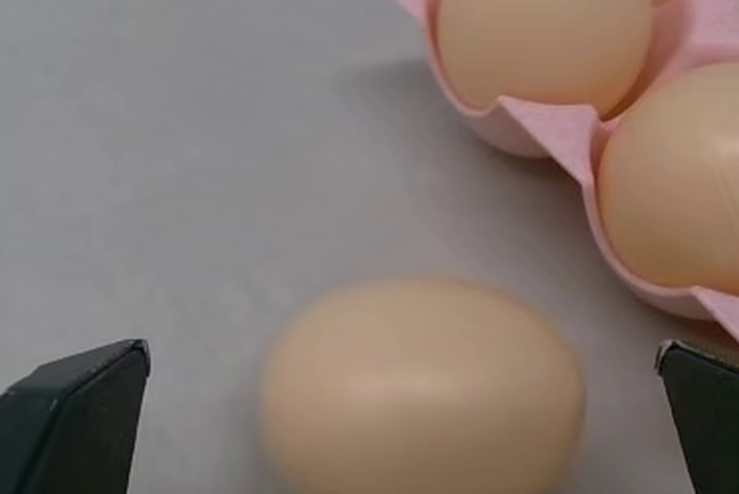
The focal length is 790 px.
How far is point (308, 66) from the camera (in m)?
0.171
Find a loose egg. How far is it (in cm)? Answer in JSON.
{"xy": [422, 403], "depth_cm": 9.9}
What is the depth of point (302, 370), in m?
0.105
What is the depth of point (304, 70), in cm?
17.1
